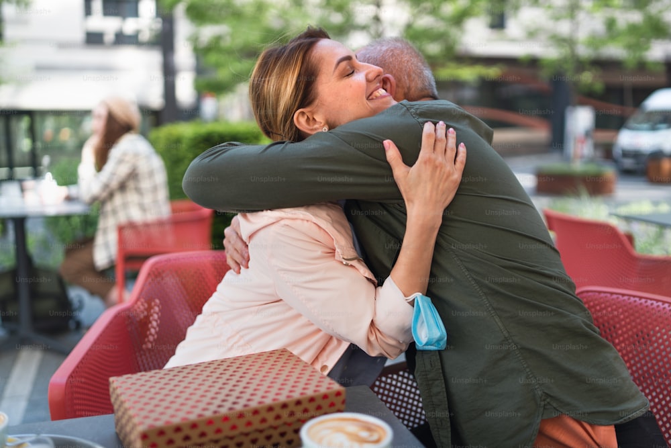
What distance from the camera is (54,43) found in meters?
16.1

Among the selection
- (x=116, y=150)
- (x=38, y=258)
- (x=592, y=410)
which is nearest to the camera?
(x=592, y=410)

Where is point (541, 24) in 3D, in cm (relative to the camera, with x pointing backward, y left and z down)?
(-1445, -463, -447)

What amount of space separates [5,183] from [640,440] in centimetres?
738

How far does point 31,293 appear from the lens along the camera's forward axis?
5.12m

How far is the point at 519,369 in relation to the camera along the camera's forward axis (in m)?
1.52

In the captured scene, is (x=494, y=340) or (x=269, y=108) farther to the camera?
(x=269, y=108)

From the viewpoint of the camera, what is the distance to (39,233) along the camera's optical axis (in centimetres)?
754

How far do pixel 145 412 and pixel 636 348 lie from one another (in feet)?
4.83

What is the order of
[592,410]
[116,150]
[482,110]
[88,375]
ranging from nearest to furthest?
[592,410] < [88,375] < [116,150] < [482,110]

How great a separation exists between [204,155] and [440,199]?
69 centimetres

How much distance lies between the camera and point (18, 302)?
17.2 ft

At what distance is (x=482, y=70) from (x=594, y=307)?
10178mm

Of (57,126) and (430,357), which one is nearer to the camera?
(430,357)

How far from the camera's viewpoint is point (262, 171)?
63.2 inches

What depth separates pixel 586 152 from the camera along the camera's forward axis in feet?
49.6

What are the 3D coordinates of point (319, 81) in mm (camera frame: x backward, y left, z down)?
(-1824, 45, -403)

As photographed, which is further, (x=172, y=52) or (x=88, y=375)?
(x=172, y=52)

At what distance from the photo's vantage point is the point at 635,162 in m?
18.2

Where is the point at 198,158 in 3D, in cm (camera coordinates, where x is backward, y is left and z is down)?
(-183, 39, -19)

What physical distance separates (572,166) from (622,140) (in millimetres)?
5272

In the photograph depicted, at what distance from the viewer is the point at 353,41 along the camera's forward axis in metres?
10.6

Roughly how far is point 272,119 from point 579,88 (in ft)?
50.5
